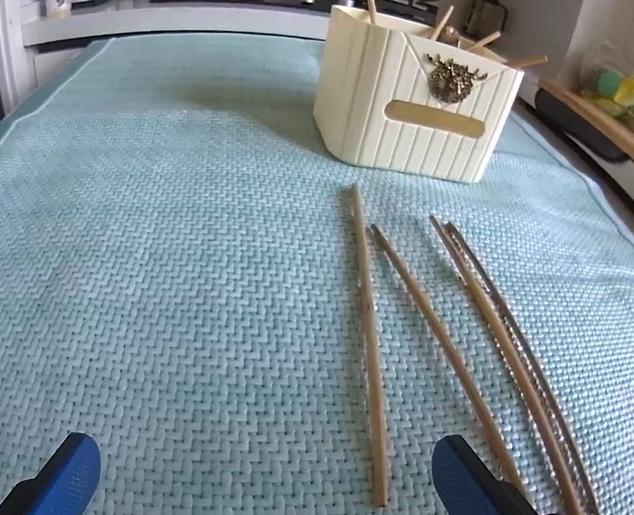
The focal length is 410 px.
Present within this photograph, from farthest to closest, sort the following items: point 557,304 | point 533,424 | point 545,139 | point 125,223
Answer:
1. point 545,139
2. point 557,304
3. point 125,223
4. point 533,424

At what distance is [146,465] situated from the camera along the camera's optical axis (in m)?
0.14

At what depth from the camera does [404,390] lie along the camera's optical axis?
189 millimetres

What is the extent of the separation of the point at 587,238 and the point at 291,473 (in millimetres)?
401

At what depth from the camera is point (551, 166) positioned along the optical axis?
47.9cm

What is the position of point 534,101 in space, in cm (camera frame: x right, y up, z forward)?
(45.8, 33.9, 72.4)

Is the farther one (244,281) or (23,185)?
(23,185)

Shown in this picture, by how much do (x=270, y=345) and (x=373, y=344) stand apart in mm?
52

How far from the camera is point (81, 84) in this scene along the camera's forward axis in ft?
1.42

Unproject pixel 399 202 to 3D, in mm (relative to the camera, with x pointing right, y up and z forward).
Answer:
(65, 44, 314)

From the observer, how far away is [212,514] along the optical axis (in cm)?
12.7

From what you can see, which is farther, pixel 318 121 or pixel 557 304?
pixel 318 121

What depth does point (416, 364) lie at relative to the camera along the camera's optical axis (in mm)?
203

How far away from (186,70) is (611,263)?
56.4 cm

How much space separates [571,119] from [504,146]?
274 mm

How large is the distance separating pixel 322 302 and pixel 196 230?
0.09 metres

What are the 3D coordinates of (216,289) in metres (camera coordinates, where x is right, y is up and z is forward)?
(-0.054, -0.017, 0.215)

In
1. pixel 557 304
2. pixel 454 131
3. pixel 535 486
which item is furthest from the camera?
pixel 454 131

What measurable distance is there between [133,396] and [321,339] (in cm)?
9.5

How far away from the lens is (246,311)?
0.679 feet

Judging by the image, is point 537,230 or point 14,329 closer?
point 14,329

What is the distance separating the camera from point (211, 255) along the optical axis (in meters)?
0.23

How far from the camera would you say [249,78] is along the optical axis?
496mm
